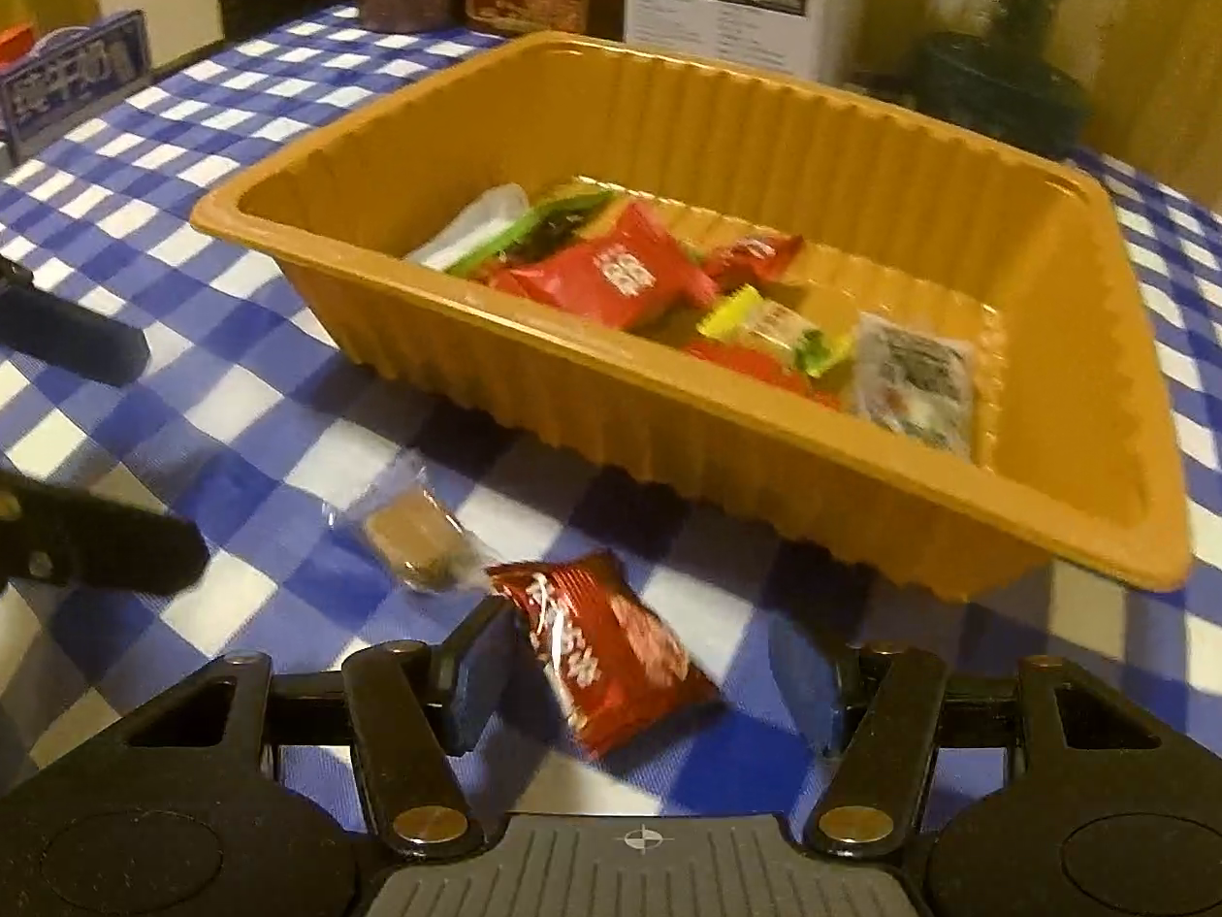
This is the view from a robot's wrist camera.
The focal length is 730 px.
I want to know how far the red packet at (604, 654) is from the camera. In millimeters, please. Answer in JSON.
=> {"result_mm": 148}
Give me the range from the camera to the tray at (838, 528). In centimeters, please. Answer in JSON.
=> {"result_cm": 17.5}
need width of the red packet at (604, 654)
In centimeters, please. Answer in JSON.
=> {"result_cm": 2.7}
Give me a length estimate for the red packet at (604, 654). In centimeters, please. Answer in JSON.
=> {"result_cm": 4.1}
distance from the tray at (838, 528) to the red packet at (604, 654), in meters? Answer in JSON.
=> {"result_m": 0.067}
